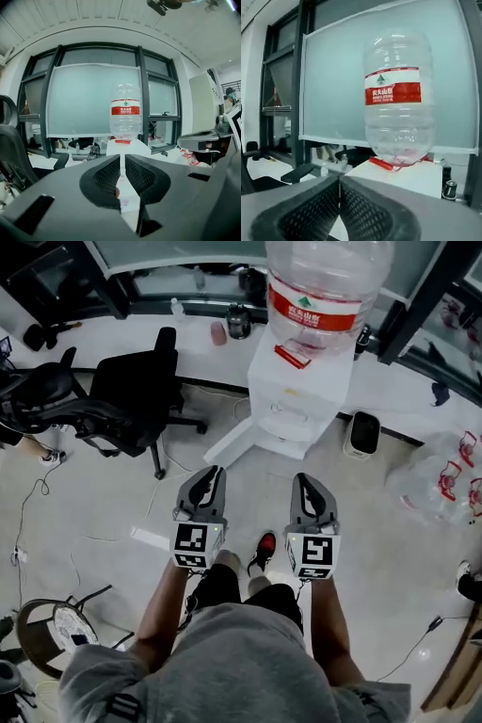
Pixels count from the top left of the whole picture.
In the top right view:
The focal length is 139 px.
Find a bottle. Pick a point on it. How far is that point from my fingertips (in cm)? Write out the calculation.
Where the fingertips would meet: pixel (334, 170), depth ≈ 10.7 cm
Bottle: pixel (396, 106), depth ≈ 35.9 cm
Forward = object depth − fingertip depth = 35.9 − 10.7 = 25.2 cm
Right of the fingertips ≈ 15.1 cm
Down from the fingertips ≈ -4.9 cm
Total distance = √(forward² + right² + down²) = √(25.2² + 15.1² + (-4.9)²) = 29.8 cm
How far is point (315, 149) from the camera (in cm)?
155.7
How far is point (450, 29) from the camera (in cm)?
76.0
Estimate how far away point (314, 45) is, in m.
1.469
